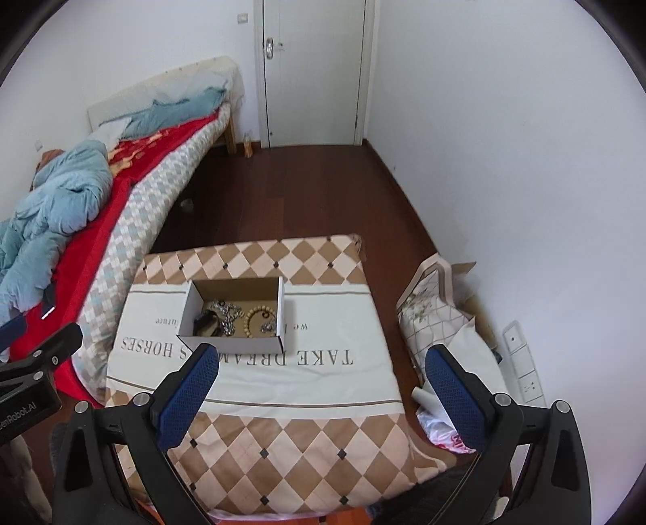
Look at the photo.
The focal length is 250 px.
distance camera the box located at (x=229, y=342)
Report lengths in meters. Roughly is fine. 0.38 meters
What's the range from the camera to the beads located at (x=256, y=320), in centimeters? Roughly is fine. 46 centimeters
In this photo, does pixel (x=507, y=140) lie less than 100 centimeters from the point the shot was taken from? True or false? True
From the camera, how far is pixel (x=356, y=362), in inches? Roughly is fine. 16 inches
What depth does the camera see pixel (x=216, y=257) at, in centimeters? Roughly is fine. 56 centimeters
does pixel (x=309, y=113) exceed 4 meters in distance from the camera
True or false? False
